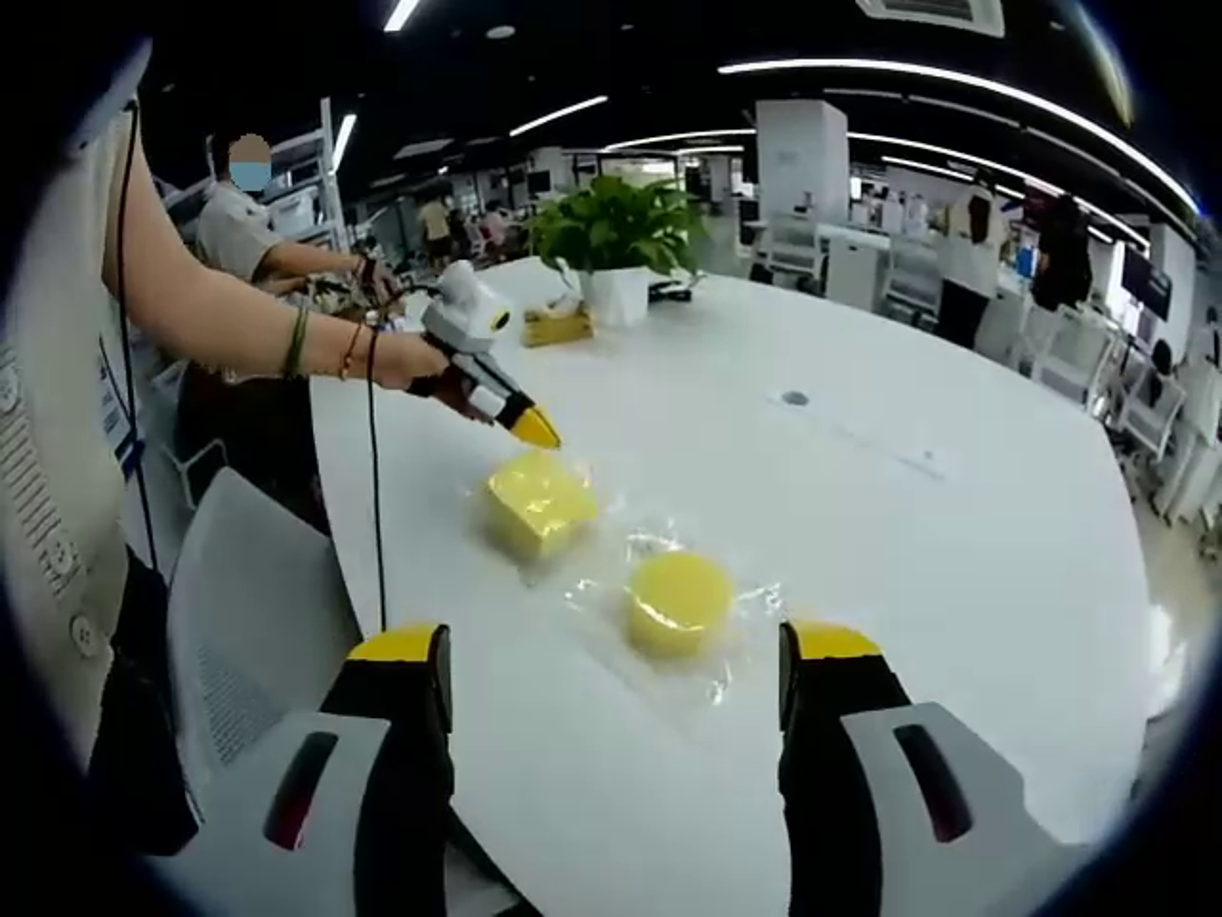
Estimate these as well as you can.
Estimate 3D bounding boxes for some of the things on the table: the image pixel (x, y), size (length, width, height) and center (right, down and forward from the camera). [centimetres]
- yellow round sponge: [678, 602]; [7.1, 6.6, 3.9]; [5.2, 11.3, 28.2] cm
- yellow square sponge: [537, 505]; [10.6, 8.6, 4.1]; [-6.9, 5.2, 37.9] cm

